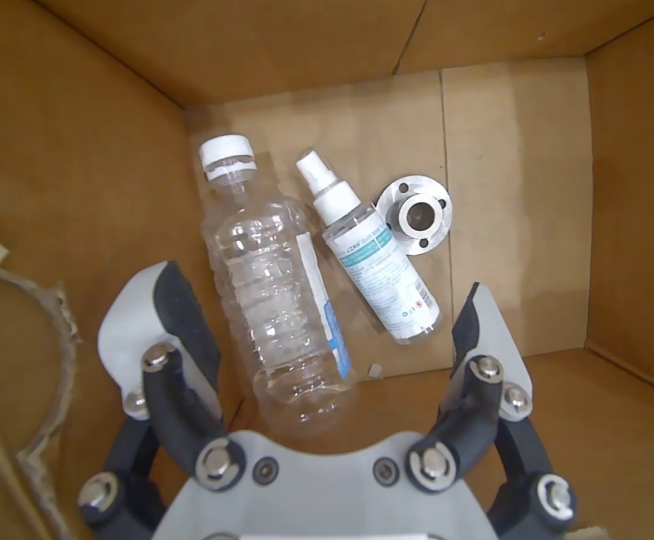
### Please compute the straight-line distance between the spot at pixel (442, 29) and the spot at pixel (468, 83). (Unit: millimeters) No need to be exact. Reply in plain English.
About 55 mm.

### Find the distance between the spot at pixel (634, 223) and the camera. (Unit: millimeters) No need to be exact. Reply in plain English.
Roughly 174 mm.

### At what distance from the camera does the spot at pixel (442, 29) appear? (Unit: millimeters) No need to be exact. Reply in plain English.
151 mm from the camera.

### Camera distance of the spot at pixel (353, 81)? (Unit: millimeters) No need to be exact. Reply in plain English.
Around 192 mm.

